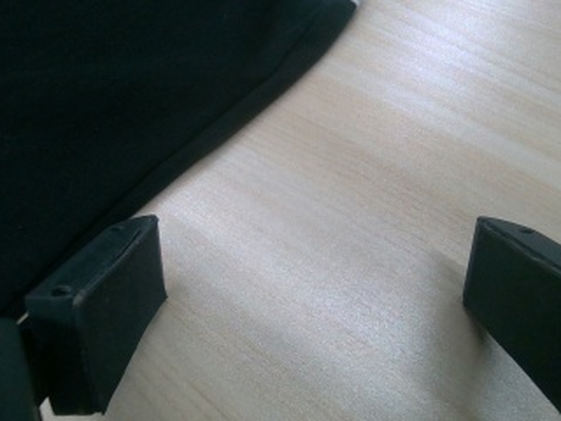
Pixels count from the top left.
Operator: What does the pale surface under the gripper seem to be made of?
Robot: It seems to be wood or a wood-look laminate with a light grain.
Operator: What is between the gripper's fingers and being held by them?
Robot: Nothing, the gripper is empty.
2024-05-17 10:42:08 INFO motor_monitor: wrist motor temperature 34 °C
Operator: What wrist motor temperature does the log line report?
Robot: The log line reports a wrist motor temperature of 34 °C.
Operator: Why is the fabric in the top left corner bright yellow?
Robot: The fabric in the top left corner is black or very dark, not yellow.
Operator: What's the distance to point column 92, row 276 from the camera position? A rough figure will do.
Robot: 63 millimeters
